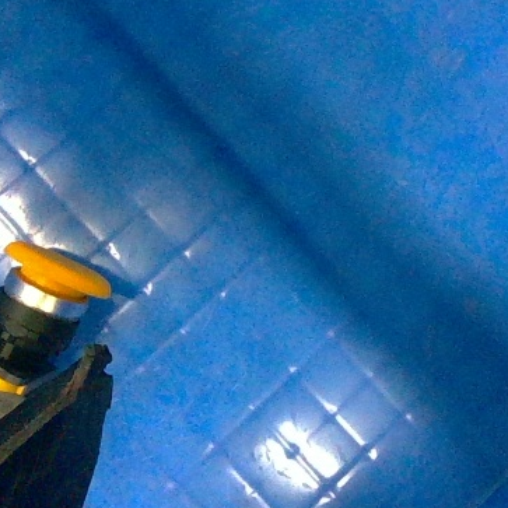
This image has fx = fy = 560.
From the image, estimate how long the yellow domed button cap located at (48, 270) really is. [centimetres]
3.6 centimeters
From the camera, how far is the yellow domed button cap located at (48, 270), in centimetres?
18.5 centimeters
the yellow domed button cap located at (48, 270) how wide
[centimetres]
1.3 centimeters
